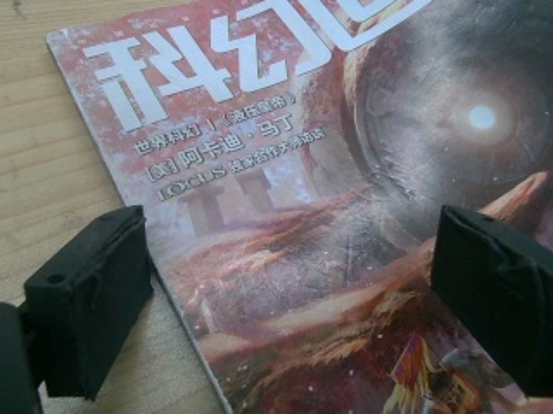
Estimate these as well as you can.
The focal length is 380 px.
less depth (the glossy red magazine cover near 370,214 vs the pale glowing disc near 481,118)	The glossy red magazine cover
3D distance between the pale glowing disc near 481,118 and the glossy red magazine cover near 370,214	63 mm
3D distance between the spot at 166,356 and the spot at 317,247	49 mm
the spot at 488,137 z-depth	130 mm
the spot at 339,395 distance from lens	82 mm
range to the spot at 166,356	96 mm
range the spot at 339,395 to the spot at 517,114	115 mm
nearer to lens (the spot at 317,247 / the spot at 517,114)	The spot at 317,247
